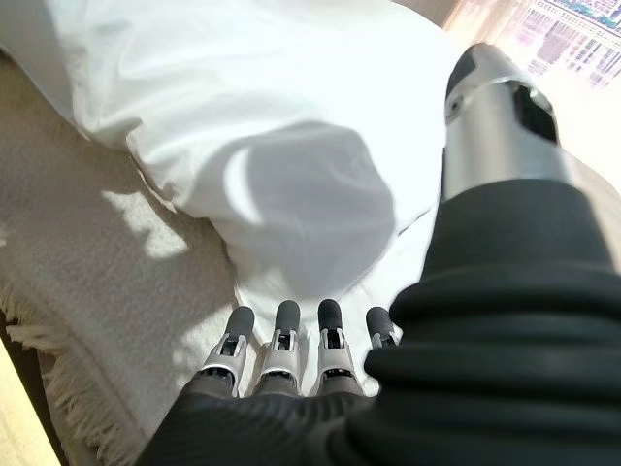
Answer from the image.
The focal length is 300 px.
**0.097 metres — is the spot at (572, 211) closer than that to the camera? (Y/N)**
Y.

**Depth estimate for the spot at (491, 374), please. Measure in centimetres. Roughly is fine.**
5 centimetres.

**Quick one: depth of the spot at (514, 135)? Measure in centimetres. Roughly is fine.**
7 centimetres.

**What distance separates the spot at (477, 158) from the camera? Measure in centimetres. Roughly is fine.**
7 centimetres.

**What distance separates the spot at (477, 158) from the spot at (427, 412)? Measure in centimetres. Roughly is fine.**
6 centimetres.

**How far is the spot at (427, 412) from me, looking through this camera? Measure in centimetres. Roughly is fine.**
5 centimetres.

